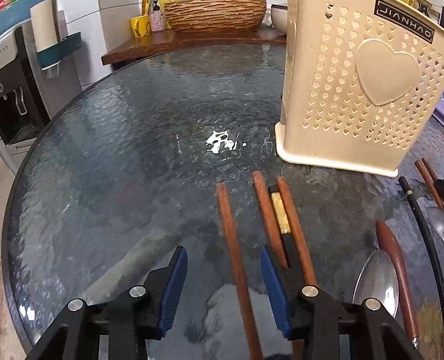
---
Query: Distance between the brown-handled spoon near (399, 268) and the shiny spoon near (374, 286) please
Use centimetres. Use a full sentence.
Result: The shiny spoon near (374, 286) lies at a distance from the brown-handled spoon near (399, 268) of about 3.3 cm.
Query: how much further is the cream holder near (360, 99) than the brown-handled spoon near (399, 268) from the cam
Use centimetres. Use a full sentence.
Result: Relative to the brown-handled spoon near (399, 268), the cream holder near (360, 99) is further back by 2.7 cm.
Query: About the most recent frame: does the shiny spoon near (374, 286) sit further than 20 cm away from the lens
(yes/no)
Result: no
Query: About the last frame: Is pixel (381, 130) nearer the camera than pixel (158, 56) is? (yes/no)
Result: yes
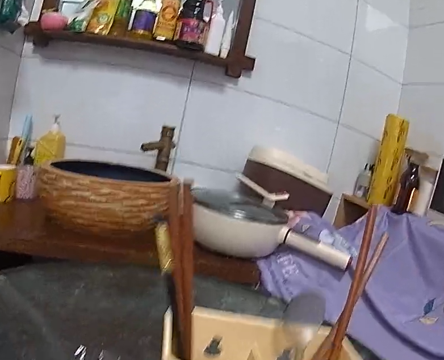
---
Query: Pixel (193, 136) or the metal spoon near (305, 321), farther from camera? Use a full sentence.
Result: Measured from the camera, the farther of pixel (193, 136) and the metal spoon near (305, 321) is pixel (193, 136).
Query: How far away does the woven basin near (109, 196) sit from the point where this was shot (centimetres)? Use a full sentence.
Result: In camera coordinates, the woven basin near (109, 196) has a depth of 74.8 cm.
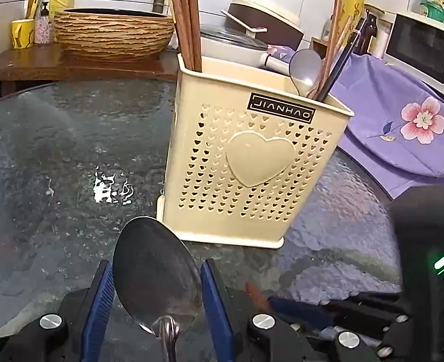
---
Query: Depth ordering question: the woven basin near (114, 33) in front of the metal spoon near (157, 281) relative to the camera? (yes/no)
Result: no
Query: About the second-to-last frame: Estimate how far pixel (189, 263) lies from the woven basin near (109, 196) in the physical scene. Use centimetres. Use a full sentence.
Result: The estimated distance from pixel (189, 263) to the woven basin near (109, 196) is 56.8 cm.
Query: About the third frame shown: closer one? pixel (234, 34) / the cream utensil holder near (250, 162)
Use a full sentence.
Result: Out of pixel (234, 34) and the cream utensil holder near (250, 162), closest to the camera is the cream utensil holder near (250, 162).
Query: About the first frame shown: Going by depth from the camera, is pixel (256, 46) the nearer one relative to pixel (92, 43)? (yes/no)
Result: yes
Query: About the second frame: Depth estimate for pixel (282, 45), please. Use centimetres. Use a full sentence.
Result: The range from the camera to pixel (282, 45) is 124.4 cm.
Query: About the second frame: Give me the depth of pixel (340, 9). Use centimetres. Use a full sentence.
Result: By my estimate, pixel (340, 9) is 127.5 cm from the camera.
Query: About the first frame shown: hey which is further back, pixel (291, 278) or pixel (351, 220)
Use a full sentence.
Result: Between pixel (291, 278) and pixel (351, 220), the object deeper in the scene is pixel (351, 220).
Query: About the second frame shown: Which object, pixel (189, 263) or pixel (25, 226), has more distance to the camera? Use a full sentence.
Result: When pixel (189, 263) and pixel (25, 226) are compared by camera distance, the farther is pixel (25, 226).
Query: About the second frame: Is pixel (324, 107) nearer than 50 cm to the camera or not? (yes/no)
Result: no
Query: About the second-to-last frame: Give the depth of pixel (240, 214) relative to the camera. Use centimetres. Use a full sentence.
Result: Pixel (240, 214) appears at a camera distance of 82.9 cm.
